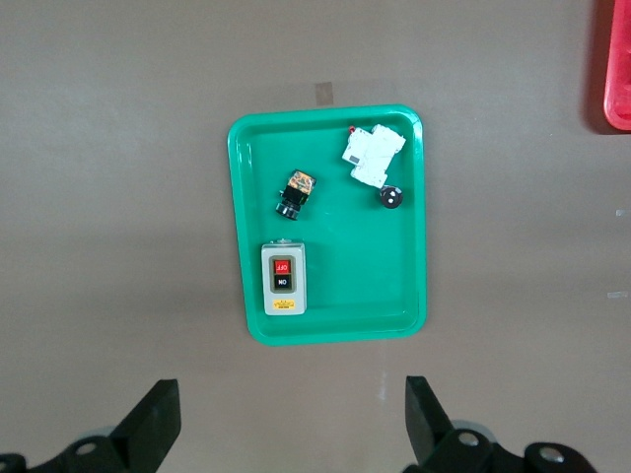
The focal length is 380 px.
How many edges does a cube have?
Twelve edges
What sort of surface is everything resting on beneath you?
Everything rests on a plain, flat, greyish-beige surface.
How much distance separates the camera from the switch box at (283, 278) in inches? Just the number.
20.4
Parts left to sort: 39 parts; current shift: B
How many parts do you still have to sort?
I still have 39 parts to sort.
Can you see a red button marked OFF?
Yes, there is one
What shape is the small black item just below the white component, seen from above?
Round, like a disc
